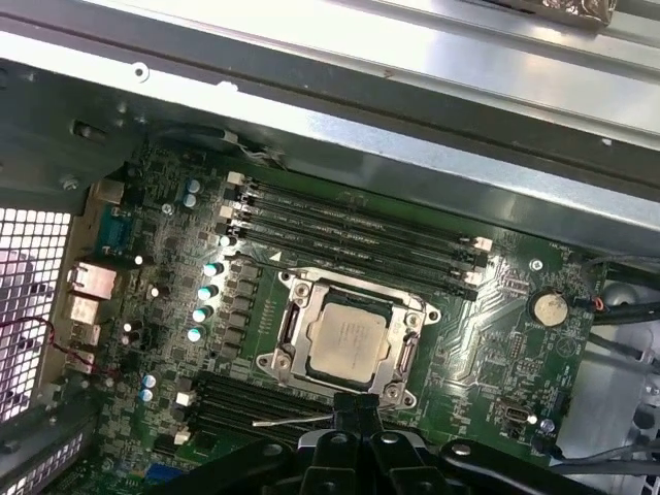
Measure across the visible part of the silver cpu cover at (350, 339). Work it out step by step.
Actual size ≈ 8.3 cm
Endpoints: (282, 321), (414, 356)
Size in the image = √((414 − 282)² + (356 − 321)²) = 137 px
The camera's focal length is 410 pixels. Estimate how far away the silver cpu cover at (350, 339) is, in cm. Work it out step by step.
Distance = focal length × actual size ÷ size in the image = 410 × 8.3 ÷ 137 = 24.8 cm
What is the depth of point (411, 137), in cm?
10.1
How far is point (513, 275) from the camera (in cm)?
24.9
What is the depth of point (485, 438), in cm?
25.4
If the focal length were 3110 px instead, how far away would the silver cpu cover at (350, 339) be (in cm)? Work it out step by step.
Distance = focal length × actual size ÷ size in the image = 3110 × 8.3 ÷ 137 = 188.4 cm
